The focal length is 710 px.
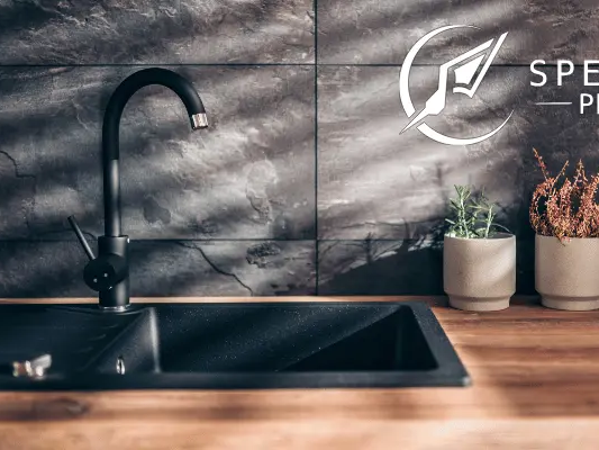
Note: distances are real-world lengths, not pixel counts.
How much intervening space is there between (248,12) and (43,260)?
0.65 m

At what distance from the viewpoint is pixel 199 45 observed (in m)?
1.43

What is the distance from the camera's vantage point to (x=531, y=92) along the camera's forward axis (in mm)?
1422

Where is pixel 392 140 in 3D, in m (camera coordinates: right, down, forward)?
(0.19, -0.17, 1.43)

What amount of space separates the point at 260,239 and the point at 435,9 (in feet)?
1.93

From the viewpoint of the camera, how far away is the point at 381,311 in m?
1.31

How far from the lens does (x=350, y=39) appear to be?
55.9 inches

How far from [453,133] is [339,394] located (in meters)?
0.75

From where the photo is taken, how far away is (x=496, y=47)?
1415mm

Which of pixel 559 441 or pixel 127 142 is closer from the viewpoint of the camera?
pixel 559 441

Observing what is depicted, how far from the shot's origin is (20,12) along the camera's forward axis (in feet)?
4.76

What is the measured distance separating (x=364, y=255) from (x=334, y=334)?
20cm

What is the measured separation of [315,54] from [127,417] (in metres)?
0.87

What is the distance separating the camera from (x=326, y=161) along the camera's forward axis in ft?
4.72

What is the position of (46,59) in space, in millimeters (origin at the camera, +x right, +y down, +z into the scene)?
(-504, -331, 1448)

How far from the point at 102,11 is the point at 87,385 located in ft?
2.77

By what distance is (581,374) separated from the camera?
92 cm

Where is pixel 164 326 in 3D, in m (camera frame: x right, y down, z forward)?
(-0.25, 0.19, 1.34)

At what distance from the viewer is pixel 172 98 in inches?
56.6

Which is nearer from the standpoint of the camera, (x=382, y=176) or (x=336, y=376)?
(x=336, y=376)
